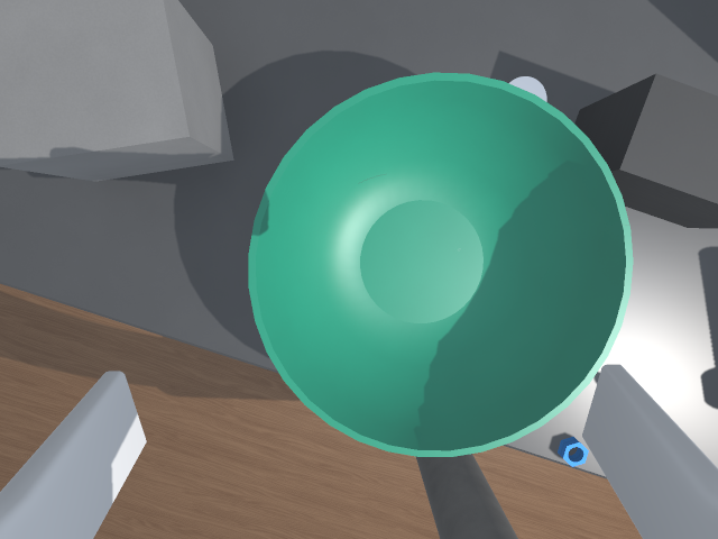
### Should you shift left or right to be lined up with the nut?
right

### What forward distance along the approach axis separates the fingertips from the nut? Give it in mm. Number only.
104

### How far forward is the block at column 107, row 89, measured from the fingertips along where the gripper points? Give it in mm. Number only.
103

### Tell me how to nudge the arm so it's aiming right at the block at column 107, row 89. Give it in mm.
left 92, then up 53

